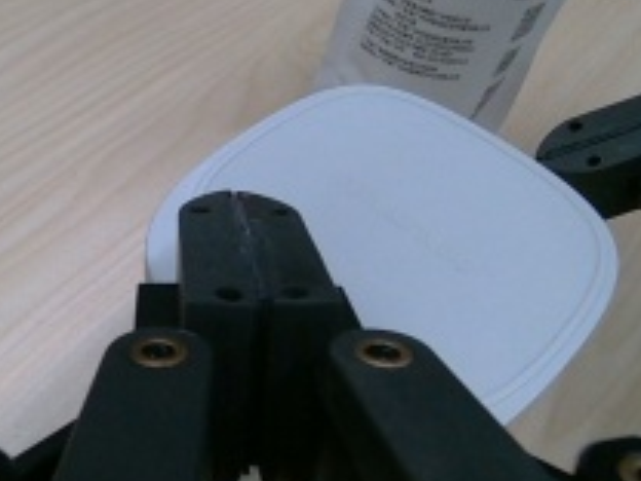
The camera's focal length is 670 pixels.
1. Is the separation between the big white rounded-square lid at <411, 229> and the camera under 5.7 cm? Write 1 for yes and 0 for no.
0
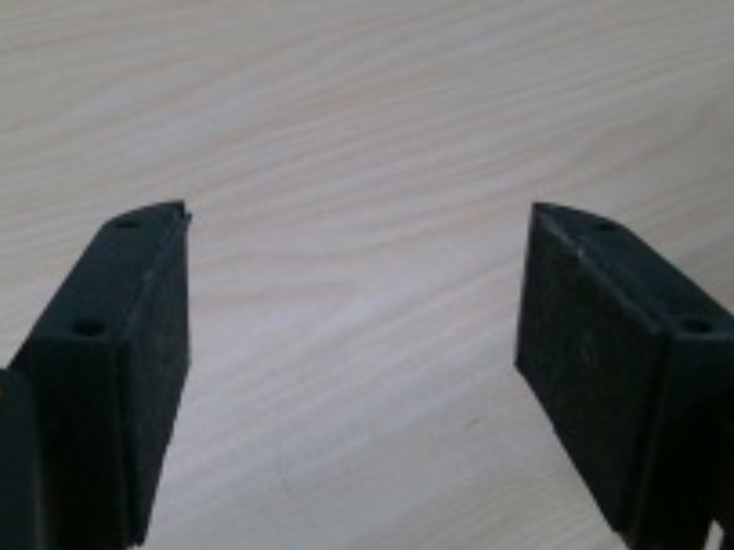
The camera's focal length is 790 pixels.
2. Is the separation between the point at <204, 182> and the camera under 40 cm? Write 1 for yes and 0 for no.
1
